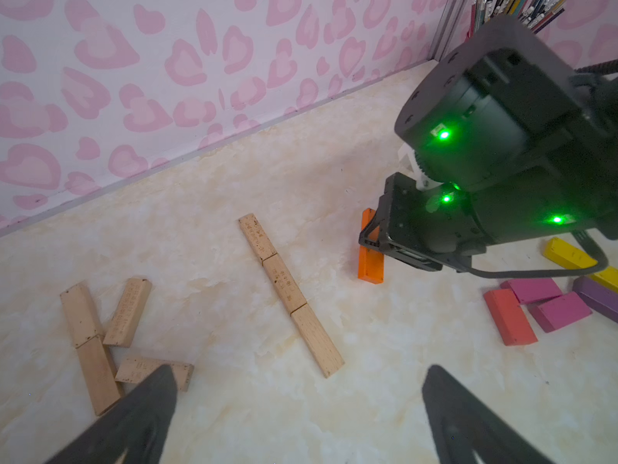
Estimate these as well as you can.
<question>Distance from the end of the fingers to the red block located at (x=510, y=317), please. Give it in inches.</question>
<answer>13.2 inches</answer>
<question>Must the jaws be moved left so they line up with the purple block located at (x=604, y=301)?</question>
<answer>no</answer>
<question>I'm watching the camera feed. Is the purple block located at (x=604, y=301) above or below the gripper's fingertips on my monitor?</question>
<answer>above</answer>
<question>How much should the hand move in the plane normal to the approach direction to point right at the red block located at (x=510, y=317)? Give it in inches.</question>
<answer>right: 9.9 inches and down: 5.4 inches</answer>
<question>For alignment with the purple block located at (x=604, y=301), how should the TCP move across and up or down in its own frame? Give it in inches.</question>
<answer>right: 14.8 inches and down: 5.1 inches</answer>
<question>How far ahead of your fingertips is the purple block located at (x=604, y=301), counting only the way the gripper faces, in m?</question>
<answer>0.185 meters</answer>
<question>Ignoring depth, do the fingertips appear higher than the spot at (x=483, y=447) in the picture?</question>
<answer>yes</answer>
